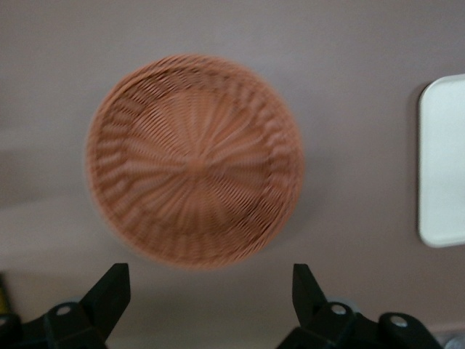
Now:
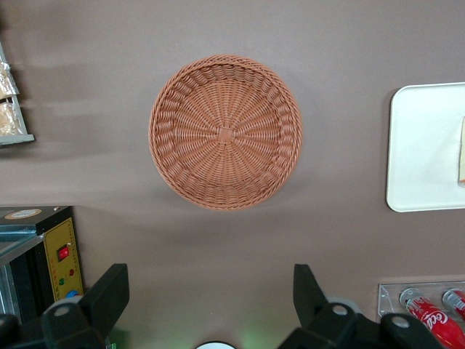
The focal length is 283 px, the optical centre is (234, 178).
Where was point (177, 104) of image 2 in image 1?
[125, 128]
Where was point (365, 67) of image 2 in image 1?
[380, 56]
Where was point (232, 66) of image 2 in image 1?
[196, 69]
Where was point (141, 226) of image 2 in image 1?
hidden
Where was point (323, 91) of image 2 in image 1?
[326, 94]
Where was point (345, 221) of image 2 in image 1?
[366, 261]
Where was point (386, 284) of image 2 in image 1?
hidden
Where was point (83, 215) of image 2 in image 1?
[19, 282]
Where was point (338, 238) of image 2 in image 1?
[358, 284]
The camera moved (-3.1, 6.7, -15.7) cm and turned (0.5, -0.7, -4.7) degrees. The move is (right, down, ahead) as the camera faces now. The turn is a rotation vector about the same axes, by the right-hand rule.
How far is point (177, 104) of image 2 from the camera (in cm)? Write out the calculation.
Same point in image 1: (125, 128)
Lens distortion: small
Corrected for the turn = (125, 128) rotated by (-0.5, 0.7, 4.7) degrees = (133, 122)
Shift in x = 133 - 177 = -44 px
Pixels from centre = 133 - 234 = -101 px
Depth = (focal length × move right - pixels from centre × move ahead) / shift = (283 × (-3.1) - (-101) × (-15.7)) / (-44) = (-877.3 - 1585.7) / (-44) = -2463 / (-44) = 56.0 cm
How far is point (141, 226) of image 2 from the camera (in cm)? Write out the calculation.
Same point in image 1: hidden, so can't triangulate
Depth ≈ 63.5 cm
